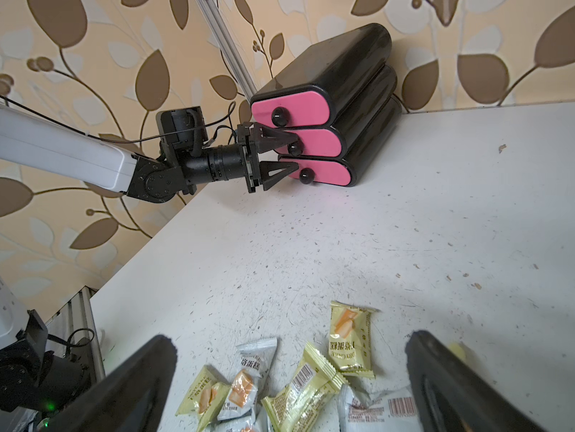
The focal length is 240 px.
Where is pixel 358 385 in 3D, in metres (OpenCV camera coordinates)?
(0.072, 0.158, 0.246)

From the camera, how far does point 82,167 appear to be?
0.328m

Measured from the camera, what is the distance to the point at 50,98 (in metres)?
0.522

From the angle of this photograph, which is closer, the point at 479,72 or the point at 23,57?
the point at 479,72

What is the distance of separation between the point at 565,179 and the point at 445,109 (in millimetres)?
271

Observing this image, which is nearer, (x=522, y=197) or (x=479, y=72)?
(x=522, y=197)

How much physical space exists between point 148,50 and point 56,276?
58.8 cm

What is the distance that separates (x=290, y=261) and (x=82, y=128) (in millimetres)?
587

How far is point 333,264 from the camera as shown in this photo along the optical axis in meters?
0.353

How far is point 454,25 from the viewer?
0.408 meters

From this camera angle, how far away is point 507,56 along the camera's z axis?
393mm

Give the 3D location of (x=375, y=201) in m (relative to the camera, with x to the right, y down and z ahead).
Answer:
(0.143, -0.023, 0.399)

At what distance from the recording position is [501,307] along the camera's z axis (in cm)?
23.7

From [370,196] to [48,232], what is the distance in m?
0.732

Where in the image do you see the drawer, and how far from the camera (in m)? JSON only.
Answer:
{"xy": [327, 67], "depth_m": 0.363}

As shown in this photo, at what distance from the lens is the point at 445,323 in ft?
0.815

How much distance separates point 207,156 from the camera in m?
0.408

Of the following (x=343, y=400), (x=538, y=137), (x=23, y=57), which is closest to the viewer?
(x=343, y=400)
